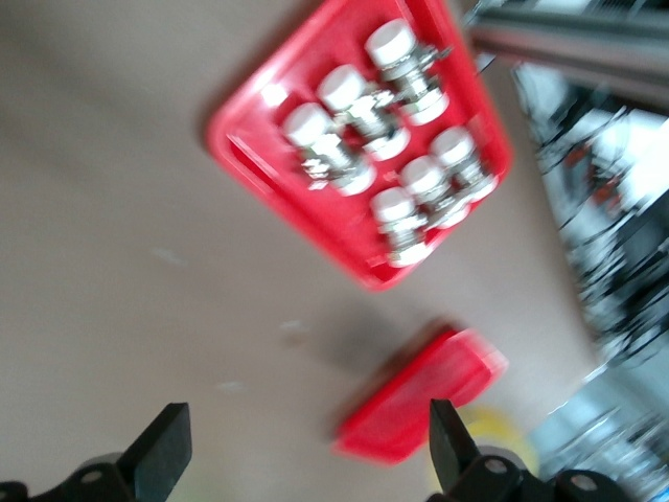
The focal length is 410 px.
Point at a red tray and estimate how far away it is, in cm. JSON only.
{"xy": [249, 145], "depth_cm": 40.3}
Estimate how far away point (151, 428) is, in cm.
12.8
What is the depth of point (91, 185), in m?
0.366
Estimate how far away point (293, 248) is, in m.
0.497
